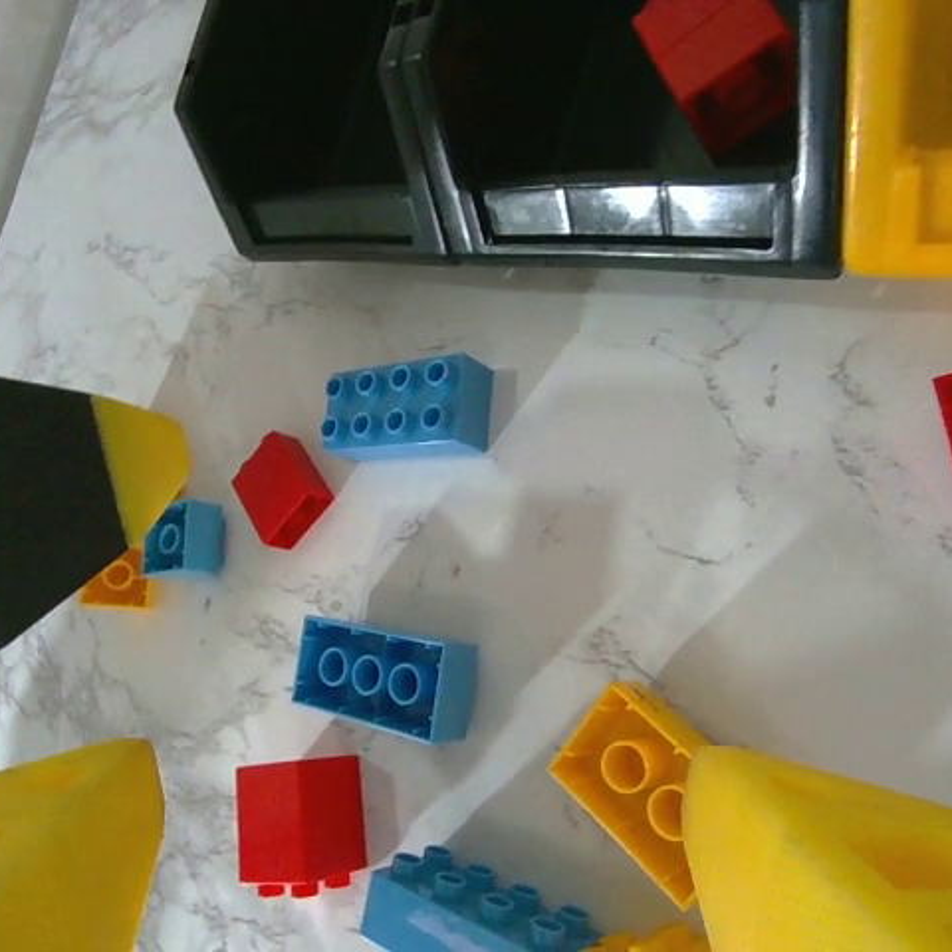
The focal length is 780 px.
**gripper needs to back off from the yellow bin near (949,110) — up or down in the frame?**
Down

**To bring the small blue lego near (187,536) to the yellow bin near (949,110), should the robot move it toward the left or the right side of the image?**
Right

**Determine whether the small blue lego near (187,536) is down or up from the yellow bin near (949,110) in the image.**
Down

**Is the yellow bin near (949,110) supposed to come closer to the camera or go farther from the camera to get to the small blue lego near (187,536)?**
Farther

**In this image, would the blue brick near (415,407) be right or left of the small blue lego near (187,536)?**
Right

